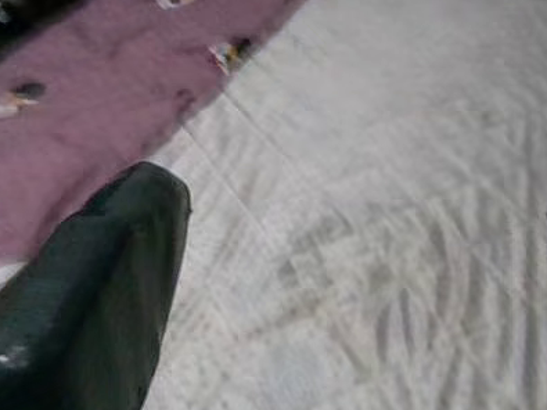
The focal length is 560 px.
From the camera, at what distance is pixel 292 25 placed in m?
1.167

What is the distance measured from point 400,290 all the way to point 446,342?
0.080 meters

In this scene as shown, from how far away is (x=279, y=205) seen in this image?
74.7 cm

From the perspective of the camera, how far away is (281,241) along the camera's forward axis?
27.39 inches

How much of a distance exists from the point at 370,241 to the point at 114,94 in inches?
20.50

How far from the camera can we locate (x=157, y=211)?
0.284 ft

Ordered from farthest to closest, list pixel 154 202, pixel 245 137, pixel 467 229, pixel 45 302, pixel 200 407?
pixel 245 137
pixel 467 229
pixel 200 407
pixel 154 202
pixel 45 302

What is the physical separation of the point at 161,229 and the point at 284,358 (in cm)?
50.9

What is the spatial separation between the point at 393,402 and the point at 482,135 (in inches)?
18.40

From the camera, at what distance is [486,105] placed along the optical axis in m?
0.891

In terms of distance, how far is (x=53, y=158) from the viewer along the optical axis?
821mm

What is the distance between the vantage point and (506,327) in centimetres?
57.3

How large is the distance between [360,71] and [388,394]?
2.067 feet

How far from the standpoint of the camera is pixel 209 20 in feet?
3.747

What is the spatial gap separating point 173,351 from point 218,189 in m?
0.255

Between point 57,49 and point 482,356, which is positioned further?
point 57,49

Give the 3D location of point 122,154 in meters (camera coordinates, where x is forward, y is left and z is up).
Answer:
(0.829, 0.214, 0.073)

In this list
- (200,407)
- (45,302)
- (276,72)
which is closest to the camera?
(45,302)

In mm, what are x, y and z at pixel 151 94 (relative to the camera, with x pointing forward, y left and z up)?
(950, 200, 183)

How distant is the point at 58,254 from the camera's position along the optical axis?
0.072m

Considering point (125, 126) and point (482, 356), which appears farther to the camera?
point (125, 126)

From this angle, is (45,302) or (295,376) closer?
(45,302)

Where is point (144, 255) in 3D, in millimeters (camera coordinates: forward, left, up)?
(82, 18, -7)
